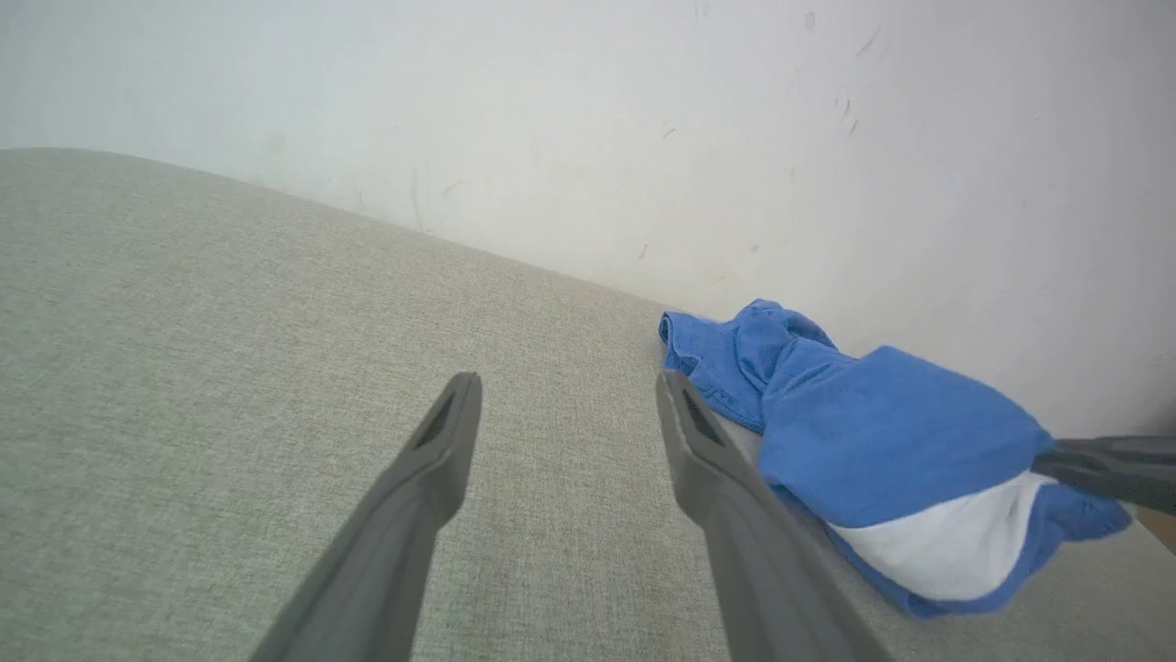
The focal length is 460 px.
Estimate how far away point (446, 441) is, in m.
0.083
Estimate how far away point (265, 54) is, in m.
0.406
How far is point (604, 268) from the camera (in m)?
0.545
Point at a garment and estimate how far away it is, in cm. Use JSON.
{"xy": [900, 449], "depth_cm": 18.7}
